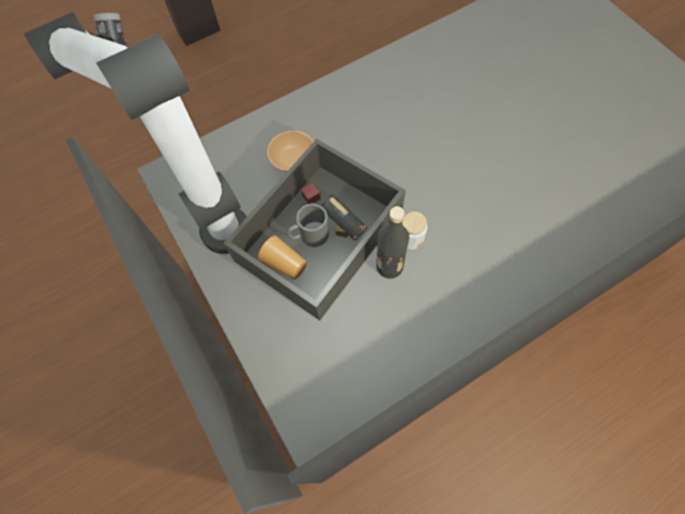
Q: Report the depth value at the bowl at pixel (288,148). Use a full sentence.
A: The z-distance from the camera to the bowl at pixel (288,148) is 1.56 m.
Q: For the can at pixel (344,217) and the point at (622,111), whose distance to the camera is larger? Use a full sentence.
A: Of the pair the can at pixel (344,217) and the point at (622,111), the one farther out is the point at (622,111).
Q: From the camera, how far is the cup at pixel (282,258)? Use a full sentence.
A: Relative to the camera, the cup at pixel (282,258) sits at a depth of 1.33 m.
